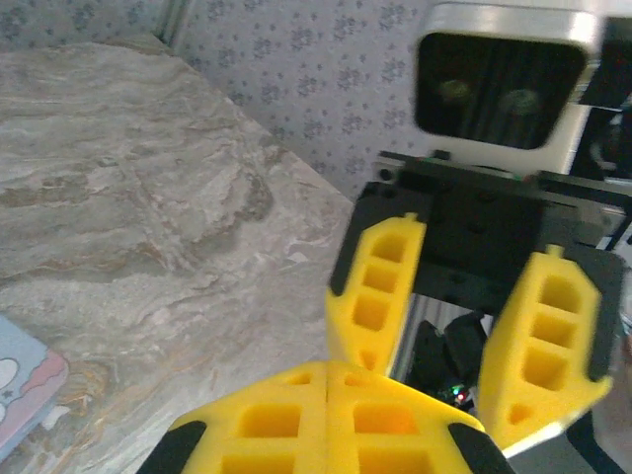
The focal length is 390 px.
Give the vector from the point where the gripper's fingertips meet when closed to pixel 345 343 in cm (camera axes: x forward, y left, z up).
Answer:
(2.6, -0.6, 0.3)

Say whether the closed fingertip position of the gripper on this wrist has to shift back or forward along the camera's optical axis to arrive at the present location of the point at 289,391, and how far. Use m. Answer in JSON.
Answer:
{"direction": "back", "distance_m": 0.019}

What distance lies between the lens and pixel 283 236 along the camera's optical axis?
62.2 centimetres

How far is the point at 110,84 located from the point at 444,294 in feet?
2.118

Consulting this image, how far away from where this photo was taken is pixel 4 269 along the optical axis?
378 mm

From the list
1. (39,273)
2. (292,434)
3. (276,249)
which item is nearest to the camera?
(292,434)

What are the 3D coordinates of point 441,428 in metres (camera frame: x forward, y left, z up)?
(0.062, -0.020, -0.031)

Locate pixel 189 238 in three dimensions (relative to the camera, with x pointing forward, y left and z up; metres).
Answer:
(0.520, 0.177, -0.001)

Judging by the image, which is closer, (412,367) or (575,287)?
(575,287)

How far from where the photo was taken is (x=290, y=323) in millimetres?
529

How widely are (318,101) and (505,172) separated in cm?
67.5

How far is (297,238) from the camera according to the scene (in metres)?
0.638

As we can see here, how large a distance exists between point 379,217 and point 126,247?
16.24 inches

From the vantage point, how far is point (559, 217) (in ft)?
0.420

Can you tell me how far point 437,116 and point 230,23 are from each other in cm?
77.5

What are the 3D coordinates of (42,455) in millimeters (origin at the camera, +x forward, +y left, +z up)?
(314, 227, -178)

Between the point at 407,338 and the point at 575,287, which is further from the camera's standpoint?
the point at 407,338

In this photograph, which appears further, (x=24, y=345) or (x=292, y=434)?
(x=24, y=345)

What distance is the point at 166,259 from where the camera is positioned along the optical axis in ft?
1.584

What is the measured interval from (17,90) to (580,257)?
0.653 metres

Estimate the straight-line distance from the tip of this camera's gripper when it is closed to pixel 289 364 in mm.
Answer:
419

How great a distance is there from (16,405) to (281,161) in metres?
0.560

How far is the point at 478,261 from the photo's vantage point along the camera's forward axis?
0.522 feet

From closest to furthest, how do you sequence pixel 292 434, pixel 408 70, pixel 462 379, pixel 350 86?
pixel 292 434 → pixel 462 379 → pixel 408 70 → pixel 350 86

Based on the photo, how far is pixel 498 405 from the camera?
106mm

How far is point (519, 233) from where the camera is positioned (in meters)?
0.145

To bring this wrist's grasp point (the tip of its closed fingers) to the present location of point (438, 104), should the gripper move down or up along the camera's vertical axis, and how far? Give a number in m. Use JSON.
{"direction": "up", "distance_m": 0.076}
